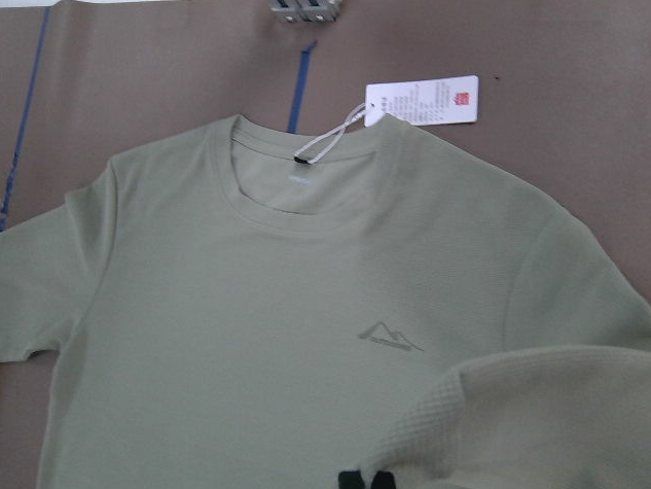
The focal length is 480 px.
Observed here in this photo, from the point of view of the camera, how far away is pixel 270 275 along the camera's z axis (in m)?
0.463

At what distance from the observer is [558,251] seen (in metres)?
0.372

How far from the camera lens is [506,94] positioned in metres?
0.399

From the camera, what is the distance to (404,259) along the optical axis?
0.416m

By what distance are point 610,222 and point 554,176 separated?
5.4 centimetres

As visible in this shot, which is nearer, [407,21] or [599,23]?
[599,23]

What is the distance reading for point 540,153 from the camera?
384mm

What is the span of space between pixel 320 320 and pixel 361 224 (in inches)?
3.78

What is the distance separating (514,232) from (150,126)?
0.404 m

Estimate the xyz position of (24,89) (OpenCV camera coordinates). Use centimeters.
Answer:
(-39.9, -20.6, 62.8)

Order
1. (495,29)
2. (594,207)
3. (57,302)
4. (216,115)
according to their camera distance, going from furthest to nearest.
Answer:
(57,302), (216,115), (495,29), (594,207)

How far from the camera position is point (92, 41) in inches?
23.21

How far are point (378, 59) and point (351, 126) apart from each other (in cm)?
6.7

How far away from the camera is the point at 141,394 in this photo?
50.4 centimetres

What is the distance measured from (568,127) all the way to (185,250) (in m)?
0.377

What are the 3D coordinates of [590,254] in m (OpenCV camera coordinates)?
(0.203, 0.008, 0.363)

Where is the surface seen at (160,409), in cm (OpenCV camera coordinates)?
(-17.0, 17.0, 49.2)

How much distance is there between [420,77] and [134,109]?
0.331 metres

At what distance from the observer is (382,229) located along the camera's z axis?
427 mm

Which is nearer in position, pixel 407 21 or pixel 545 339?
pixel 545 339

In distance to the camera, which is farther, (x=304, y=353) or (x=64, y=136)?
(x=64, y=136)

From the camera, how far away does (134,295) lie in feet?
1.713

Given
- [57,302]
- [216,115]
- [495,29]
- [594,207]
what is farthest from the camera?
[57,302]
